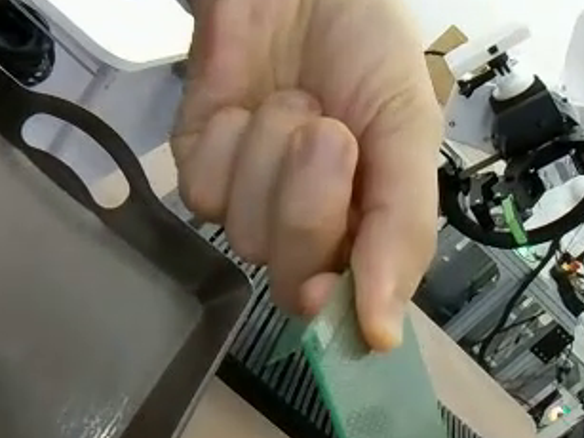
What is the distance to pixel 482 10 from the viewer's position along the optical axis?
3.55 meters

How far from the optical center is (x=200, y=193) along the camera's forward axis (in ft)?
0.69

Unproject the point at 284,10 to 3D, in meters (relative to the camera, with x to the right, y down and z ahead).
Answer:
(-0.003, -0.066, 0.213)

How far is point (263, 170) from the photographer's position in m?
0.20

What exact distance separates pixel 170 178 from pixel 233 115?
436mm

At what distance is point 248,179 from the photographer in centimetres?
20.0

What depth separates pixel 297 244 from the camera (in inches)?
7.46

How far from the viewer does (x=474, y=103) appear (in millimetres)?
611

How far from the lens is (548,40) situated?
353.1cm

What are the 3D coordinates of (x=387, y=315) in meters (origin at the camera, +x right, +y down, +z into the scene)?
(0.025, 0.025, 0.180)

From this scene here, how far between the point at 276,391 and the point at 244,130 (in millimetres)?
339

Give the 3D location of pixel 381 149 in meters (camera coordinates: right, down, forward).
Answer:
(0.025, -0.020, 0.193)

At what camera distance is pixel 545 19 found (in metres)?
3.50

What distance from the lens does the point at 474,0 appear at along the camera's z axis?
3540mm
